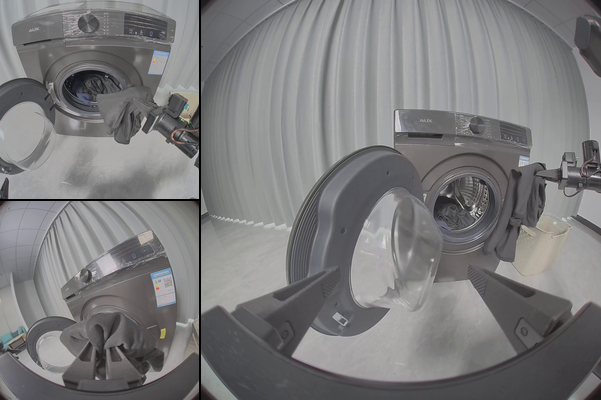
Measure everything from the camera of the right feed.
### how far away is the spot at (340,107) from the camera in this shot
32.4 in

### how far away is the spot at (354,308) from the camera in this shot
7.9 in

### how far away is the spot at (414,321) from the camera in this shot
19.4 in

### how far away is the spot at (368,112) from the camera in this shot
33.7 in

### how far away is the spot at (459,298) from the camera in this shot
23.1 in

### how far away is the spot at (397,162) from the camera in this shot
10.5 in

